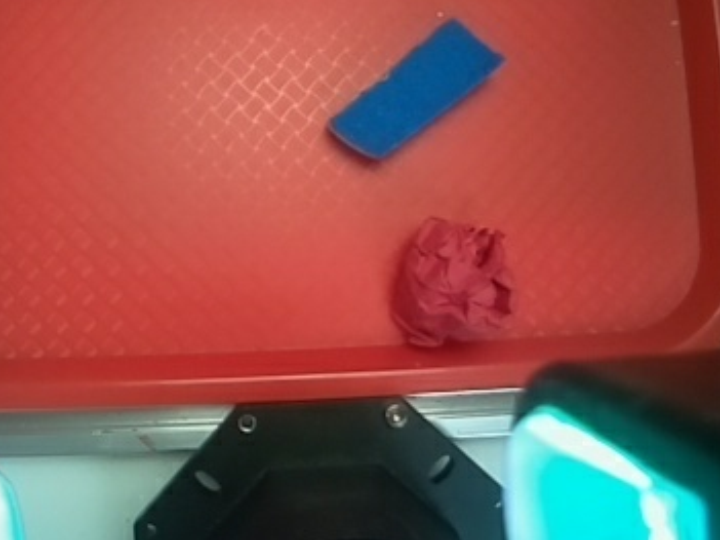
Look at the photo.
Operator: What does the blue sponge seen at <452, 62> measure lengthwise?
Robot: The span of the blue sponge seen at <452, 62> along its longest direction is 7.1 cm.
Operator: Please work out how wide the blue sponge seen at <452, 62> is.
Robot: The estimated width of the blue sponge seen at <452, 62> is 2.7 cm.
